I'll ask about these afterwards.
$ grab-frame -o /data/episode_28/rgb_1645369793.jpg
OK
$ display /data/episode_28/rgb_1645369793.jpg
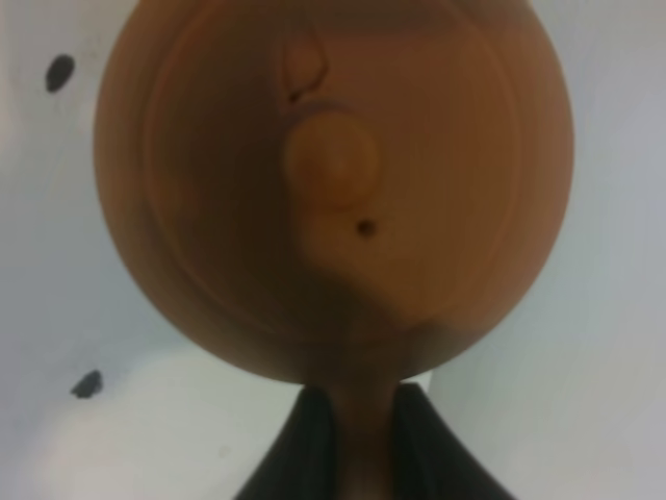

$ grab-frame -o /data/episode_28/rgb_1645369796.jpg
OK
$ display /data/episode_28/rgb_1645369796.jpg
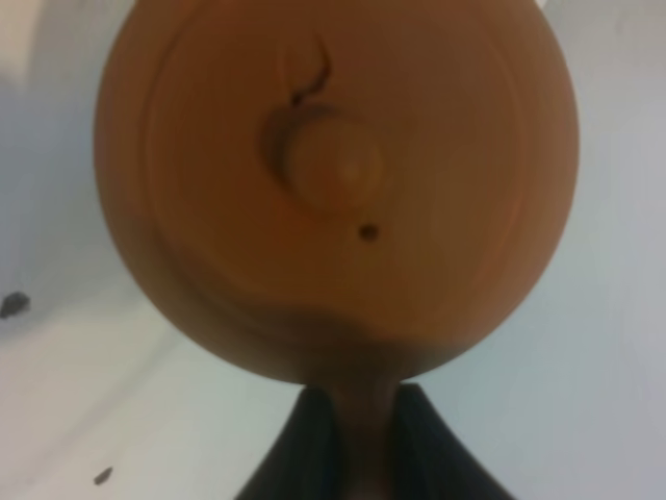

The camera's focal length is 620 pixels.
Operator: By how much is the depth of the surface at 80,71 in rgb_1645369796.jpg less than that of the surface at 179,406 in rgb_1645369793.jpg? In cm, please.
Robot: 5.5 cm.
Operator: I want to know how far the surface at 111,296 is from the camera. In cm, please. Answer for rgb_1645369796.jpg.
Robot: About 21.8 cm.
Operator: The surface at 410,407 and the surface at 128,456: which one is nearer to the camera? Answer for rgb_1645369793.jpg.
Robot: The surface at 410,407.
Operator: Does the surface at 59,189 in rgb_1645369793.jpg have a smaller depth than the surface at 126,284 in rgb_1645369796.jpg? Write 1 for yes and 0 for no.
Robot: 1
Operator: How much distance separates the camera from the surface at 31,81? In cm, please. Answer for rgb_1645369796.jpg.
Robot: About 15.4 cm.
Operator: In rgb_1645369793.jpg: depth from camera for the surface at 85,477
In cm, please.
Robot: About 20.0 cm.
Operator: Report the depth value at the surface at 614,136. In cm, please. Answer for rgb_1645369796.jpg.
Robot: About 36.0 cm.
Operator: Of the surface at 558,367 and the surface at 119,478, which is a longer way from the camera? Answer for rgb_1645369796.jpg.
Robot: The surface at 558,367.
